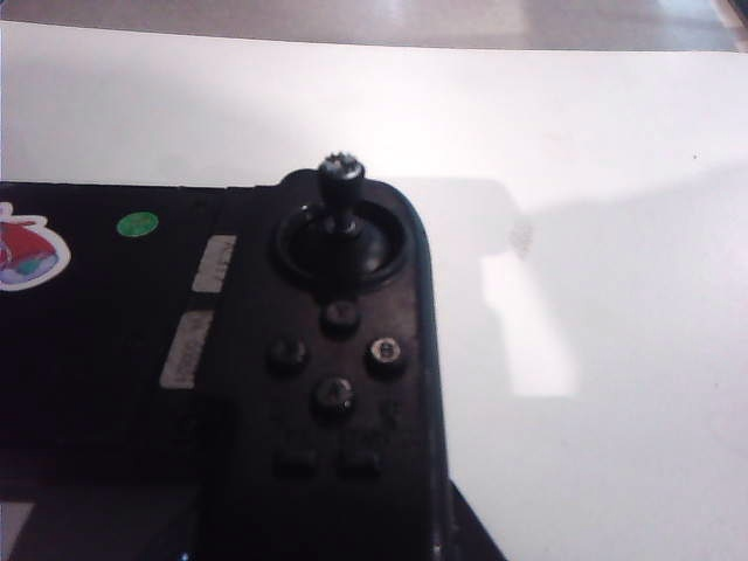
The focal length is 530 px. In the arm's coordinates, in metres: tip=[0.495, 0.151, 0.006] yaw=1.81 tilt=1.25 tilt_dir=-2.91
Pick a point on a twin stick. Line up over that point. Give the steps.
Twin stick: pixel (340, 181)
Going straight down, the gripper lands at: (331, 485)
Error right in the image ≈ -0.001 m
Error up in the image ≈ 0.039 m
Image right, in the arm's axes = (cos(yaw), sin(yaw)) = (cos(1.81), sin(1.81)) = (-0.237, 0.972)
Image up, in the arm's axes = (-sin(yaw), cos(yaw)) = (-0.972, -0.237)
Move = error right × image right + error up × image up = -0.001 × (-0.237, 0.972) + 0.039 × (-0.972, -0.237) = (-0.038, -0.010) m
New position = tip + move = (0.495, 0.151) + (-0.038, -0.010) = (0.457, 0.141) m
Length of the move = √((-0.038)² + (-0.010)²) = 0.039 m
Lined up already (within 0.02 m)? 0.039 ≥ 0.02, so no
